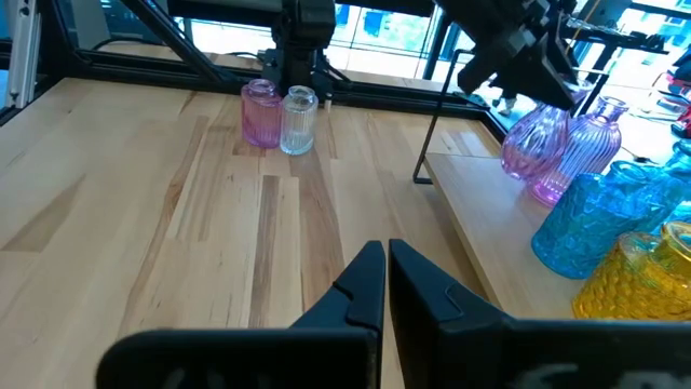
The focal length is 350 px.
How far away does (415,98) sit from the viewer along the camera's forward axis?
0.692 meters

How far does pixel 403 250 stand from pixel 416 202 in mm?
371

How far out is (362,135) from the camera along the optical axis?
22.53 inches

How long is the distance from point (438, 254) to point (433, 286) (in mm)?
334

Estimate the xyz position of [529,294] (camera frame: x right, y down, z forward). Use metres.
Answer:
(0.159, 0.088, 0.311)

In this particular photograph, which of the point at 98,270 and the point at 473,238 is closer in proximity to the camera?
the point at 98,270

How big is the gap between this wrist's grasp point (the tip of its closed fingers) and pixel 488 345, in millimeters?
68

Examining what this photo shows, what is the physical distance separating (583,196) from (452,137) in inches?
12.95

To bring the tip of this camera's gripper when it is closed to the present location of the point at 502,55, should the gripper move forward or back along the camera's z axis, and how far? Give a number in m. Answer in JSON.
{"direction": "forward", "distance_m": 0.163}

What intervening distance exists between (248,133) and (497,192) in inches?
13.23

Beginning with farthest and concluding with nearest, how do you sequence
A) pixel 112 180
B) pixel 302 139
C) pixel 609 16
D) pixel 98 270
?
pixel 609 16 → pixel 302 139 → pixel 112 180 → pixel 98 270

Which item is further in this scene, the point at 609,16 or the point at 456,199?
the point at 609,16

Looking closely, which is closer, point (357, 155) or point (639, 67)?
point (357, 155)

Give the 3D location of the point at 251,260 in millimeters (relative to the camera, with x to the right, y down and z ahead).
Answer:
(-98, 63, 340)

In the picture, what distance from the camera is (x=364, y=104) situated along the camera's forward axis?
2.126ft

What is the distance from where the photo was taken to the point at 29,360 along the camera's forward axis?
241 millimetres

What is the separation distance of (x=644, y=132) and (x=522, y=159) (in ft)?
12.843

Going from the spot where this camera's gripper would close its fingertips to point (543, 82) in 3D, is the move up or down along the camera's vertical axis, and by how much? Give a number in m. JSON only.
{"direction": "up", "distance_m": 0.123}

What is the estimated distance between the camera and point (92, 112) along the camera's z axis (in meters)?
0.485

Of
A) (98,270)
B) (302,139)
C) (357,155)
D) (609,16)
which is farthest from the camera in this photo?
(609,16)

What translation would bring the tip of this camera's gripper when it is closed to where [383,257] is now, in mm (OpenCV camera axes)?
(-2, -3, -19)

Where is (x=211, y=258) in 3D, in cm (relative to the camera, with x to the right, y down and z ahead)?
(-13.4, 6.0, 33.3)

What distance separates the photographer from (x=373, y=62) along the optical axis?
3224 millimetres

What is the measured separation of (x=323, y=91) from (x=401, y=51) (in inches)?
110.55

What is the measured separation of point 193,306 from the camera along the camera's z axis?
293 millimetres

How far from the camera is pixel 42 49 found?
0.514 metres

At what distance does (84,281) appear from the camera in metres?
0.292
